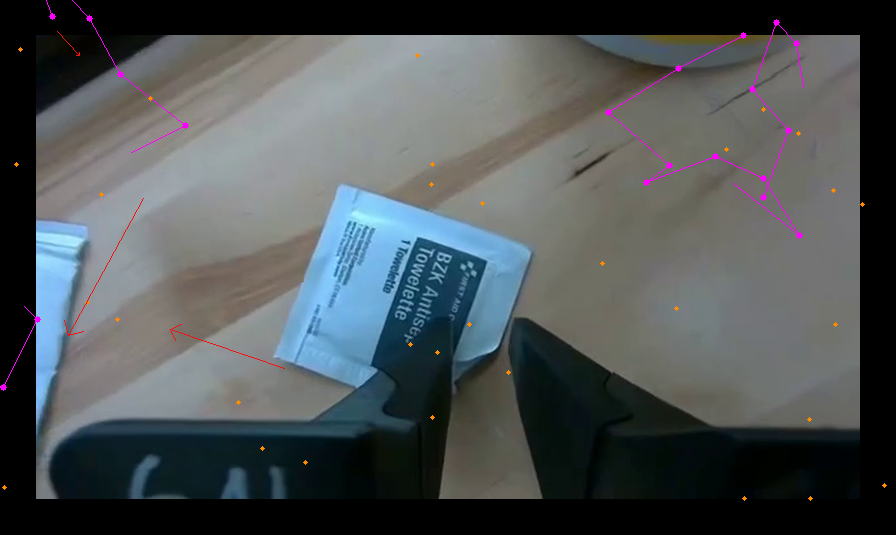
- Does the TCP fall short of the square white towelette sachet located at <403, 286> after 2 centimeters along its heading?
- no
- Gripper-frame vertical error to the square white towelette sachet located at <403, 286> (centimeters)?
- I'd say 1.3 centimeters up.
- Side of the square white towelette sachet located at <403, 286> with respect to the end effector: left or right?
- Left, I think.
